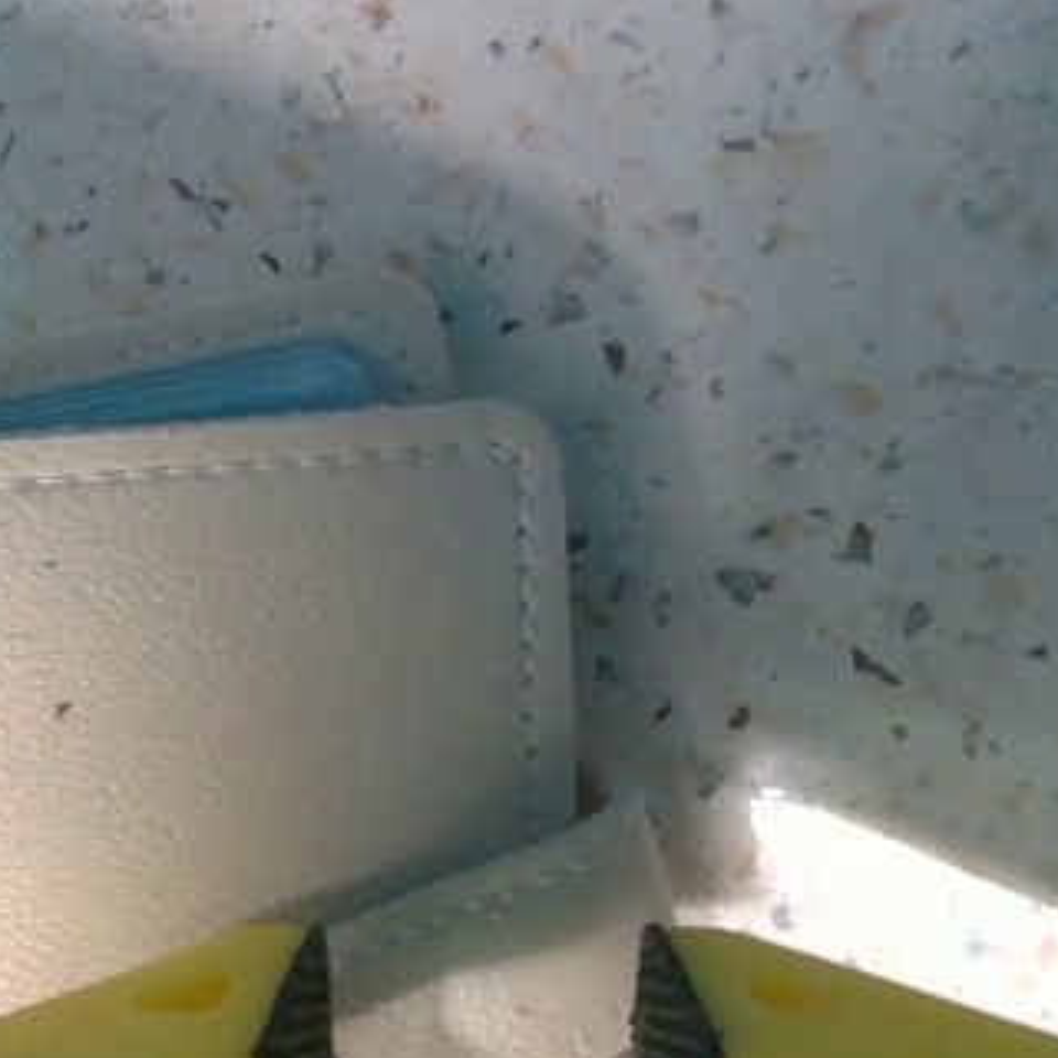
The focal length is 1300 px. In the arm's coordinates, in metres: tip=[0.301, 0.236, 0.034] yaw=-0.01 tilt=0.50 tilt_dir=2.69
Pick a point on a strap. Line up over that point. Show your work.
Strap: at (477, 976)
Where the gripper would land: (504, 963)
Error right in the image ≈ -0.002 m
Error up in the image ≈ -0.001 m
Image right, in the arm's axes = (cos(yaw), sin(yaw)) = (cos(-0.01), sin(-0.01)) = (1.000, -0.010)
Image up, in the arm's axes = (-sin(yaw), cos(yaw)) = (0.010, 1.000)
Move = error right × image right + error up × image up = -0.002 × (1.000, -0.010) + (-0.001) × (0.010, 1.000) = (-0.002, -0.001) m
New position = tip + move = (0.301, 0.236) + (-0.002, -0.001) = (0.299, 0.235) m
Distance to move = √((-0.002)² + (-0.001)²) = 0.002 m
Lined up before the move (within 0.02 m)? 0.002 < 0.02, so yes
